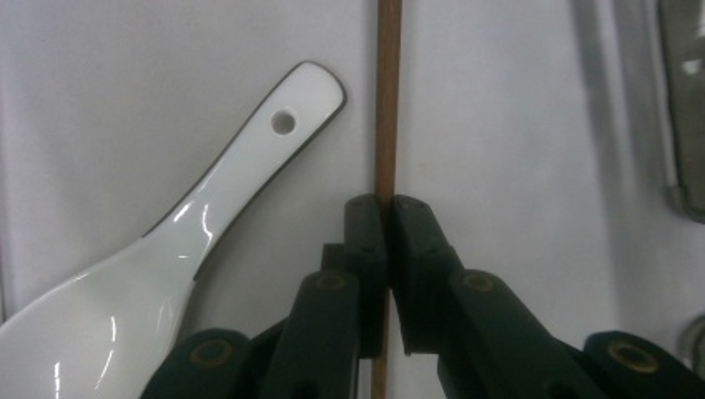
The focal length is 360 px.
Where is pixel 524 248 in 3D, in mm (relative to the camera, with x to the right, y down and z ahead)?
(56, 15, 117)

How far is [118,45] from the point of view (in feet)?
0.33

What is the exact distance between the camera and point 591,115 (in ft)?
0.36

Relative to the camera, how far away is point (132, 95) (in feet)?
0.34

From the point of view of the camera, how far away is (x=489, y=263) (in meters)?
0.12

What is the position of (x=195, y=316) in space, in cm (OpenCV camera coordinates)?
(-5.0, 3.7, 11.5)

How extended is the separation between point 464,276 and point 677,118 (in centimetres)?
9.3

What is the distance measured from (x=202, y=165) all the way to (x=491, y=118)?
3.47 inches

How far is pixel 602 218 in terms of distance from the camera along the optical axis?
116 millimetres

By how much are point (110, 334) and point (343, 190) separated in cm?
7.8

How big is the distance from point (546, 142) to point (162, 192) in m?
0.12

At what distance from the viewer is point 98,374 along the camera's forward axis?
10.0cm

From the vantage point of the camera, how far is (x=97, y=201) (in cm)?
10.7

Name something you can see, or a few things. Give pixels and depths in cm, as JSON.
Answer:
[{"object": "brown chopstick", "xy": [386, 100], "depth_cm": 10.5}, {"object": "white ceramic spoon", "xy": [207, 225], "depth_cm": 9.7}]

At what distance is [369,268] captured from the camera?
0.235ft
